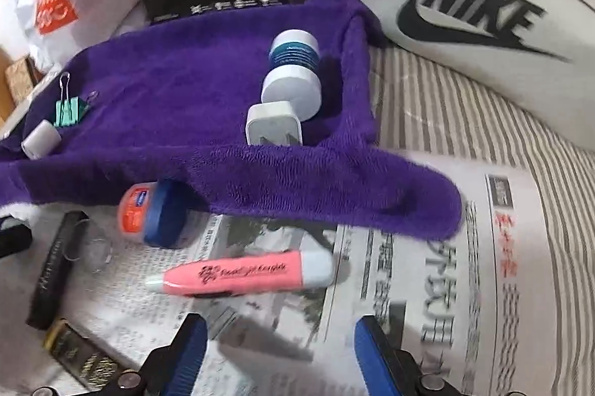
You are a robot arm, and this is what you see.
1. Were the orange-and-blue jar at (154, 213) exchanged with an item placed at the very middle of the picture, in which direction, right or left, would the orange-and-blue jar at (154, 213) be carried?
Right.
2. In which direction, right or left, would the orange-and-blue jar at (154, 213) travel across the frame if it were brought toward the middle?
Right.
